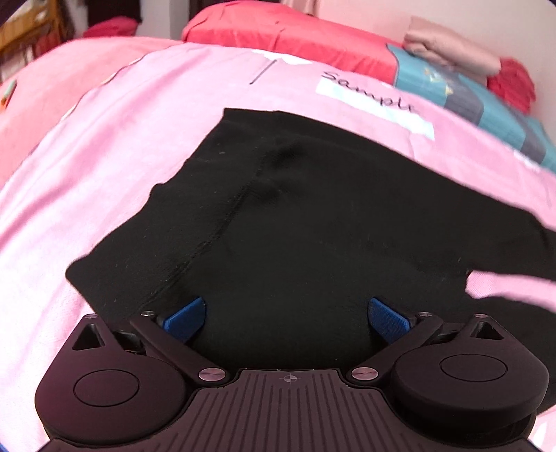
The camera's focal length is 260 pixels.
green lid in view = False.
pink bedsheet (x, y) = (x=122, y=139)
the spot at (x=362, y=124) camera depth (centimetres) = 30.9
